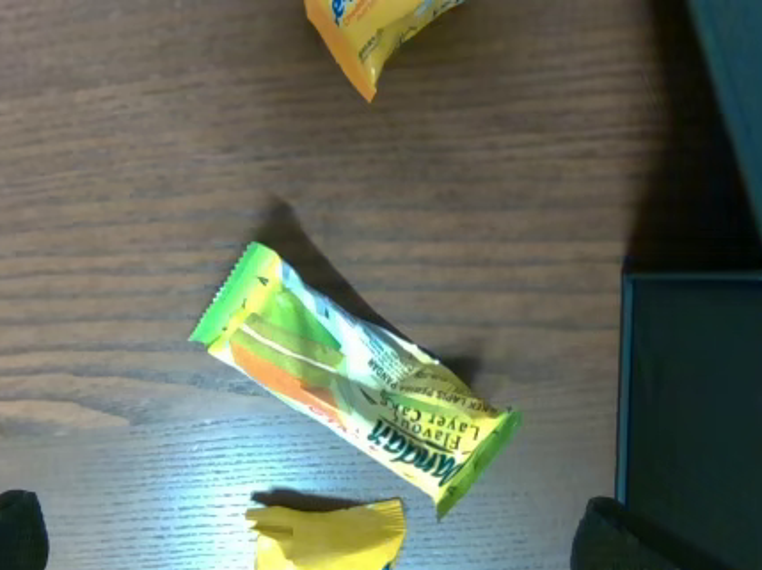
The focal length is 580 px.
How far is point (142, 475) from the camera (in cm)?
24.9
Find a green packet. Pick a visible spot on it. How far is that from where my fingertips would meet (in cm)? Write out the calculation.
Where the fingertips would meet: at (299, 524), depth ≈ 9.5 cm
Green packet: at (341, 370), depth ≈ 21.7 cm
Ahead = object depth − fingertip depth = 21.7 − 9.5 = 12.2 cm
Right of the fingertips ≈ 1.5 cm
Down from the fingertips ≈ -1.5 cm
Total distance = √(ahead² + right² + down²) = √(12.2² + 1.5² + (-1.5)²) = 12.4 cm
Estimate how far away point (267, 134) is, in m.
0.23
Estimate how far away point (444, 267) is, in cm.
23.2
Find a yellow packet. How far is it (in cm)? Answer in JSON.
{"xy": [325, 551], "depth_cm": 22.3}
